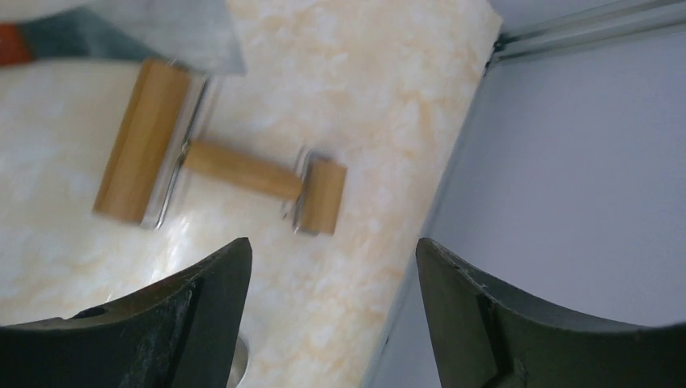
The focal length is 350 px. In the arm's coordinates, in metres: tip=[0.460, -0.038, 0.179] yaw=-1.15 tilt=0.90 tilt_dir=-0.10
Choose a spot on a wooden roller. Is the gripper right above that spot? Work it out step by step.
Wooden roller: pixel (222, 163)
Spot straight below the gripper: (232, 200)
Error right in the image ≈ -0.012 m
Error up in the image ≈ 0.030 m
Image right, in the arm's axes = (cos(yaw), sin(yaw)) = (cos(-1.15), sin(-1.15)) = (0.408, -0.913)
Image up, in the arm's axes = (-sin(yaw), cos(yaw)) = (0.913, 0.408)
Move = error right × image right + error up × image up = -0.012 × (0.408, -0.913) + 0.030 × (0.913, 0.408) = (0.022, 0.023) m
Goal = tip + move = (0.460, -0.038) + (0.022, 0.023) = (0.482, -0.015) m
Distance to move = √(0.022² + 0.023²) = 0.032 m
Lined up (within 0.02 m)? 0.032 ≥ 0.02, so no
